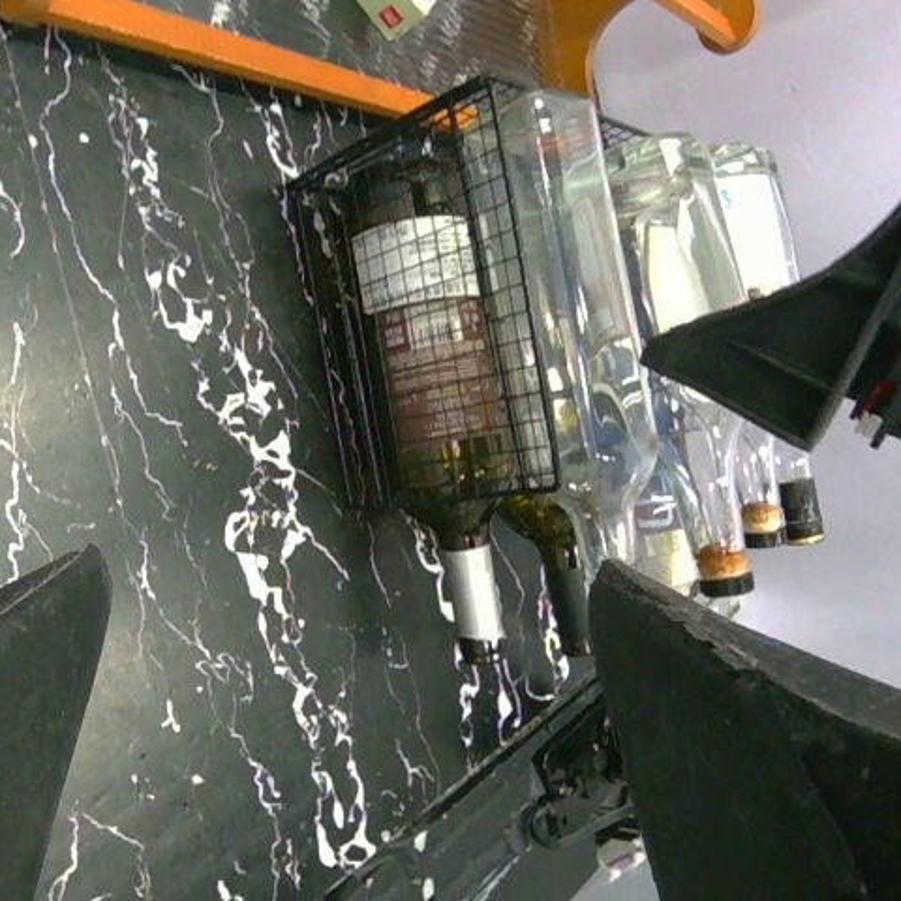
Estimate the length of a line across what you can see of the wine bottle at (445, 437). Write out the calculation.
Real size ~ 29.4 cm
Endpoints: (392, 158), (489, 663)
Apparent size = sqrt((489 - 392)**2 + (663 - 158)**2) = 514 px
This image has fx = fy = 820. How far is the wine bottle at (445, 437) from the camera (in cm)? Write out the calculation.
Depth = focal length * real size / apparent size = 820 * 29.4 / 514 = 46.9 cm
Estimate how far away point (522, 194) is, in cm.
39.8
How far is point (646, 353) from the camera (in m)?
0.340
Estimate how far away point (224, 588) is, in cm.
41.9
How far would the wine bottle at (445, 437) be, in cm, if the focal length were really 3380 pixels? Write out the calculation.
Depth = focal length * real size / apparent size = 3380 * 29.4 / 514 = 193.3 cm
